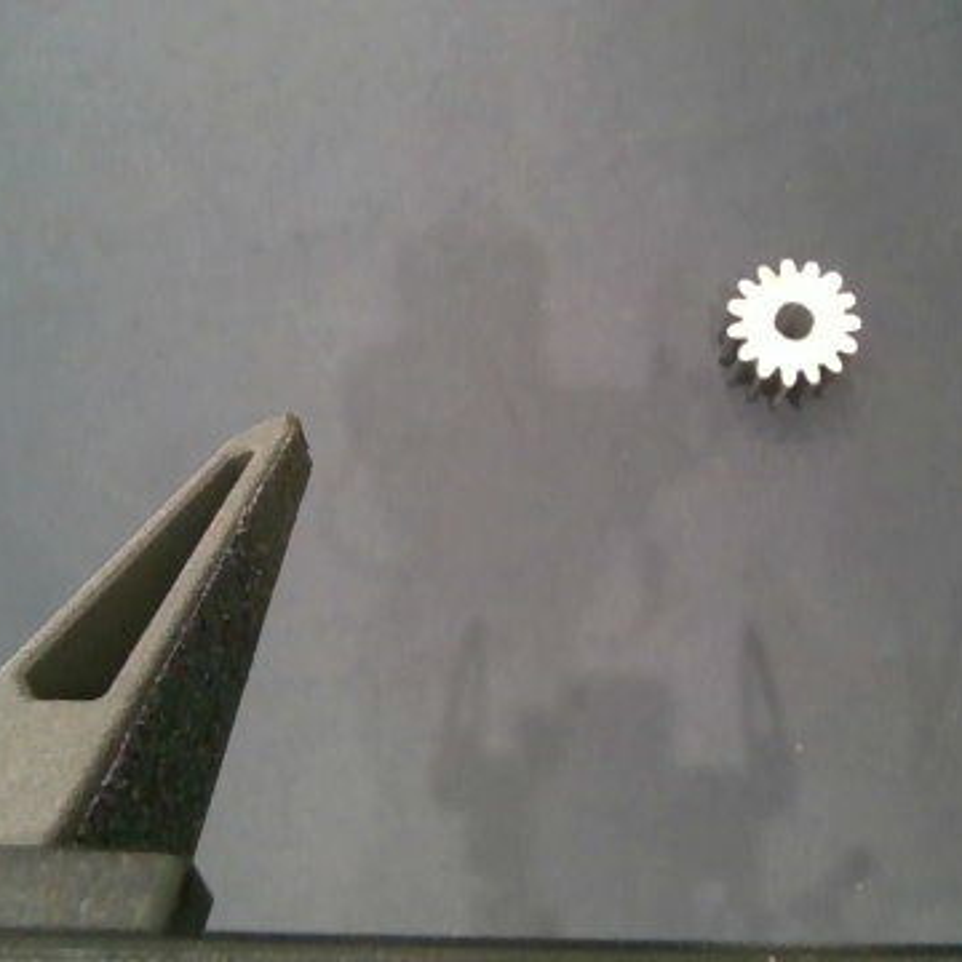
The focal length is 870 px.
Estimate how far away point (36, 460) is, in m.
0.36
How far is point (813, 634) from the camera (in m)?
0.34
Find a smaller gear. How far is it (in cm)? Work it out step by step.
Position in the image: (789, 335)
Edges: (784, 400), (799, 267)
Size in pixels = sqrt((799 - 784)**2 + (400 - 267)**2) = 134 px
Physical size ~ 5.2 cm
Depth = focal length * physical size / size in pixels = 870 * 5.2 / 134 = 33.8 cm
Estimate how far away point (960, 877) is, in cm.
32.2
